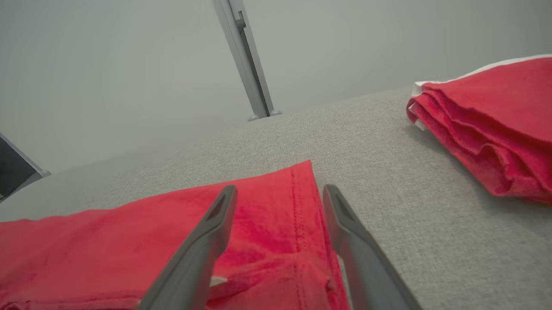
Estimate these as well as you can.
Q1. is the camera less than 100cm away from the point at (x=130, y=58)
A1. Yes

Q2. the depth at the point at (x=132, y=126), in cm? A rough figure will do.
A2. Roughly 72cm

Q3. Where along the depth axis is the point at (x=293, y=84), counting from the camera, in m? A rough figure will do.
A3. Roughly 0.62m

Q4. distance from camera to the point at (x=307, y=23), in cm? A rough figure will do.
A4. Roughly 53cm

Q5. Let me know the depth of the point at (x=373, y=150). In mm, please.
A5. Roughly 201mm

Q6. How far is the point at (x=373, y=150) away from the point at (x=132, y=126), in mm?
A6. Roughly 784mm

